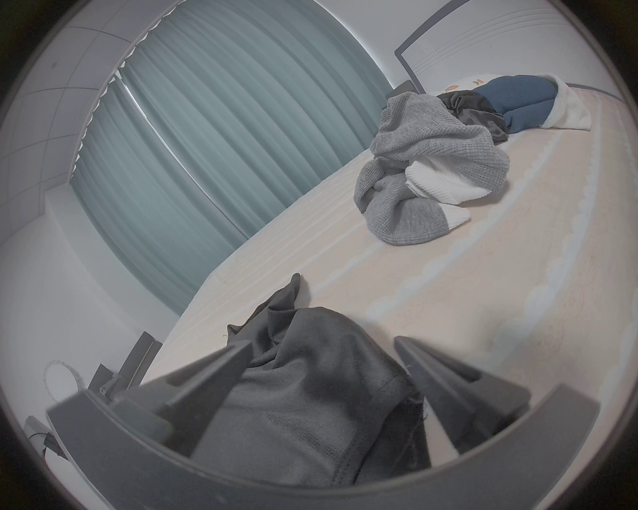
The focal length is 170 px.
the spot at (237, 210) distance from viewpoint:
1316mm.
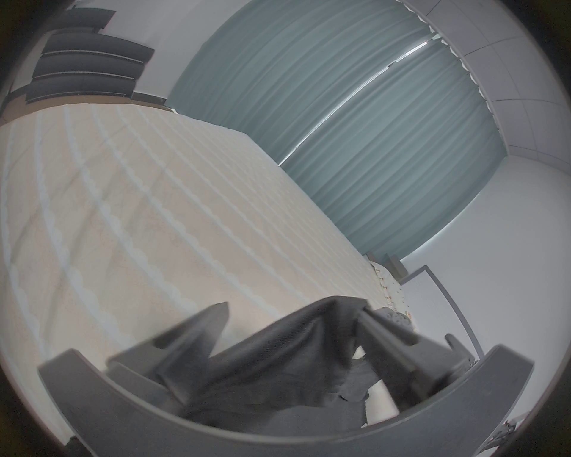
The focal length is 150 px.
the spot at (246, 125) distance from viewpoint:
1254mm.
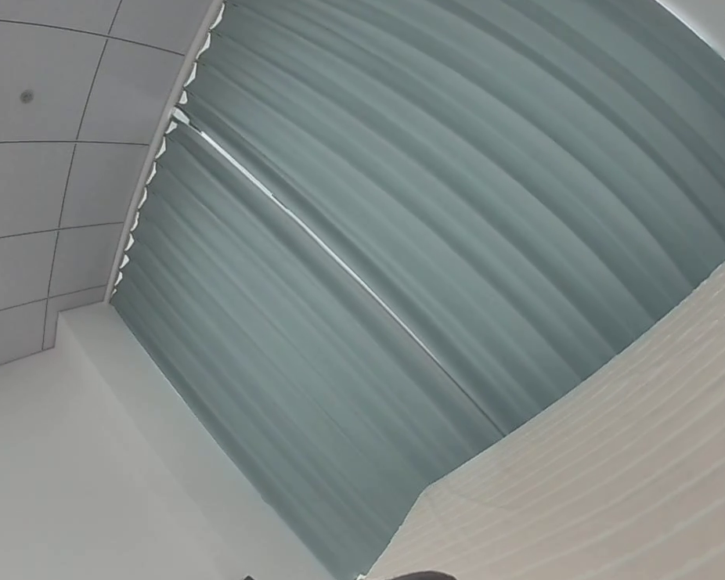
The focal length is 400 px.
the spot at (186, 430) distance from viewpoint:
2522mm.
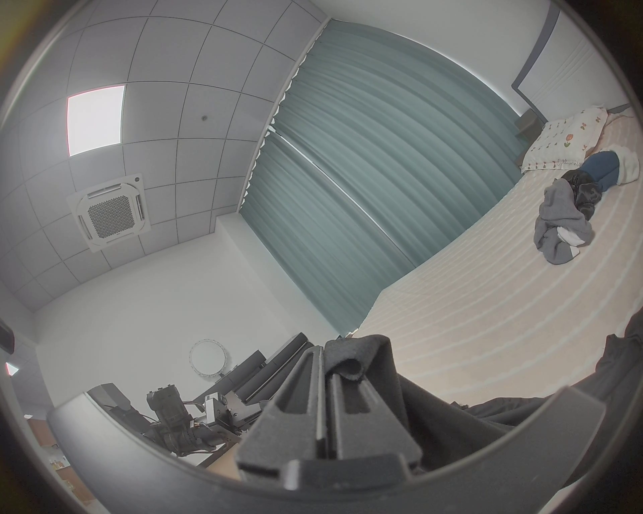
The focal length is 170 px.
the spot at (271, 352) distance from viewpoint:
2276mm.
